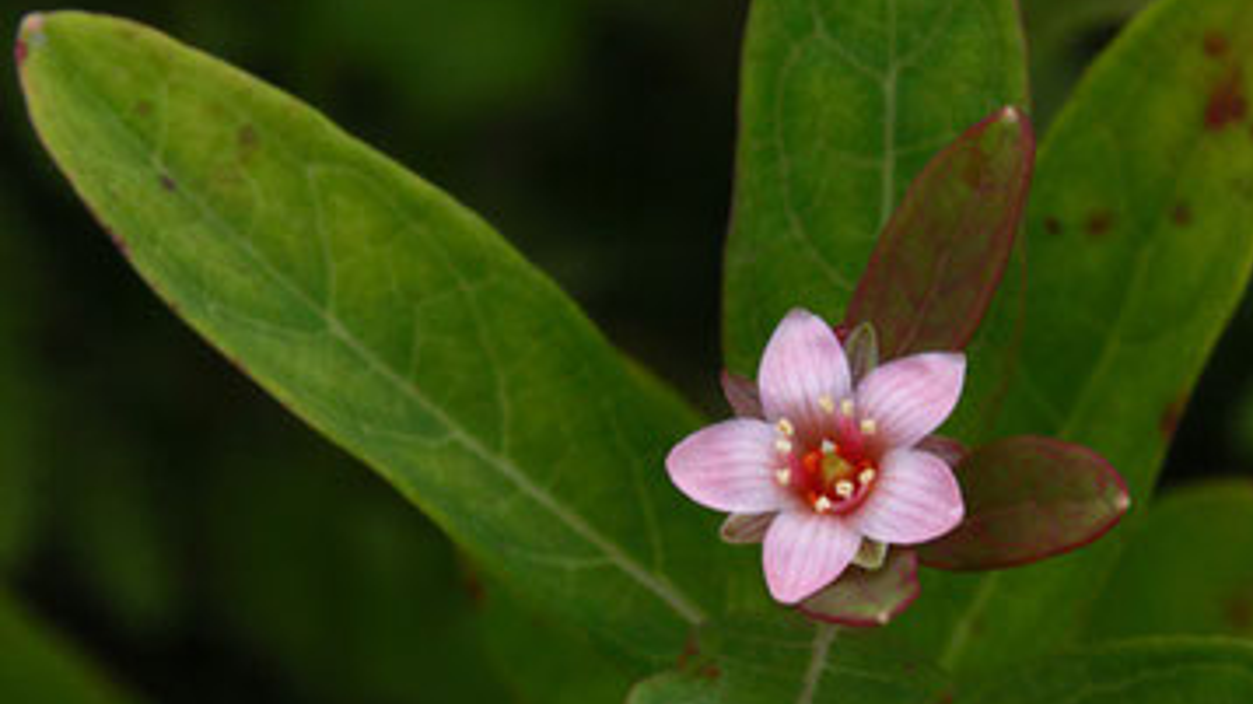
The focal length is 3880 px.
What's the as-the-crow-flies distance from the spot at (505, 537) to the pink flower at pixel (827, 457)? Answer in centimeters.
1.9

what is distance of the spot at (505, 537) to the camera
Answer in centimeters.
21.2

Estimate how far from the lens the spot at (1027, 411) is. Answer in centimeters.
22.5

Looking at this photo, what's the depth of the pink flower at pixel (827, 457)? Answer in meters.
0.206

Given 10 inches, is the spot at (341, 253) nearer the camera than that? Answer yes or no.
yes

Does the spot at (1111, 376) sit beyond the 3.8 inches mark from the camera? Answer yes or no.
yes

